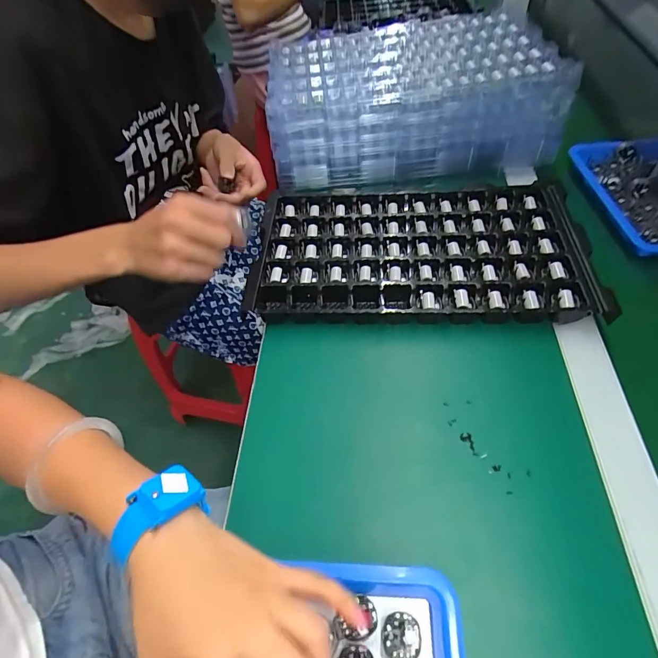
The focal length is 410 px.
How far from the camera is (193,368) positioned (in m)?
1.16

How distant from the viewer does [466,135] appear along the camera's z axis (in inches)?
20.66

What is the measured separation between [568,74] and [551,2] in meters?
1.66

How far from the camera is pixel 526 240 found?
17.95 inches

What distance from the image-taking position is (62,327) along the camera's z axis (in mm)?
1342

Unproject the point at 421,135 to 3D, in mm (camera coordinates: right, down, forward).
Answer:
(116, -243, 517)

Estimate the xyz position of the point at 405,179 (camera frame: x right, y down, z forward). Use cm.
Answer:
(10.2, -20.1, 55.3)

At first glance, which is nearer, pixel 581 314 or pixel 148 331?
pixel 581 314

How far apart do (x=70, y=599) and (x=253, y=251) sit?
53.0 cm

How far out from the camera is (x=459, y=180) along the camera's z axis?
1.868ft

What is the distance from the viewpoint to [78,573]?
0.37 metres

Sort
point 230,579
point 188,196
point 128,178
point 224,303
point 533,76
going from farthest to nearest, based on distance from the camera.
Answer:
point 224,303
point 128,178
point 533,76
point 188,196
point 230,579

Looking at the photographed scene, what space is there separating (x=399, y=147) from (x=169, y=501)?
47.5cm

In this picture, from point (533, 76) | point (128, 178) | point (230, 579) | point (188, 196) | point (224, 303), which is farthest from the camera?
point (224, 303)

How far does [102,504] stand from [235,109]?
105.5 cm

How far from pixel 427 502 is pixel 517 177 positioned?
1.514ft

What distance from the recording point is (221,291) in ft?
2.24

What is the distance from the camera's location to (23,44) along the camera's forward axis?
0.40 m

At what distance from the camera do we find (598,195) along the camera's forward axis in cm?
52.7

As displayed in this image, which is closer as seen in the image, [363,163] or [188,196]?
[188,196]

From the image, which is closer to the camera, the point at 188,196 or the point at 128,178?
the point at 188,196

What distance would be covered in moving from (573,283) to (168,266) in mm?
396

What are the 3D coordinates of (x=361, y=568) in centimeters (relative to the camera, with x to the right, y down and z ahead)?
(2.2, 16.3, 28.1)
